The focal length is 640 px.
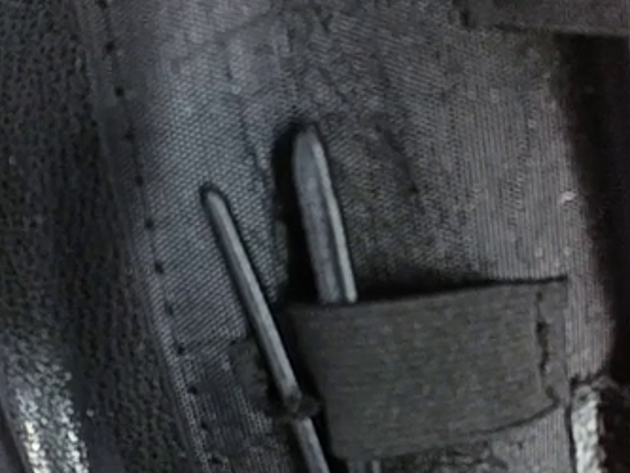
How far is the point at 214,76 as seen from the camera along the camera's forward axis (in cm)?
7.0

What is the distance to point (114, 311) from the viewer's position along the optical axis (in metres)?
0.075

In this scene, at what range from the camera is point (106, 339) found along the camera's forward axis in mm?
76

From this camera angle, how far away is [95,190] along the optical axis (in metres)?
0.072

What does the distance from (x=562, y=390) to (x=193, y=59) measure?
0.061 metres

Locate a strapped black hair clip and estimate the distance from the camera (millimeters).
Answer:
[322, 241], 72 millimeters

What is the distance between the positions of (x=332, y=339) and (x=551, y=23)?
4.3 cm

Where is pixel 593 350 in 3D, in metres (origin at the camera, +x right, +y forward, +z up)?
(0.036, 0.076, -0.014)

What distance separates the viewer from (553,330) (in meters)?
0.075

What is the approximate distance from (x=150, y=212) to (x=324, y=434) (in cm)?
3.4

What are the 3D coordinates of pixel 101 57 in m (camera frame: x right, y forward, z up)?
(-0.025, 0.069, 0.021)

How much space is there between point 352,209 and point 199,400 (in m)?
0.031

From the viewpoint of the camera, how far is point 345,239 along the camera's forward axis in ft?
0.237

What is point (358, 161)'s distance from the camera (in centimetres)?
7.2

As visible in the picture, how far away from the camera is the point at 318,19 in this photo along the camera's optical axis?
0.069 m
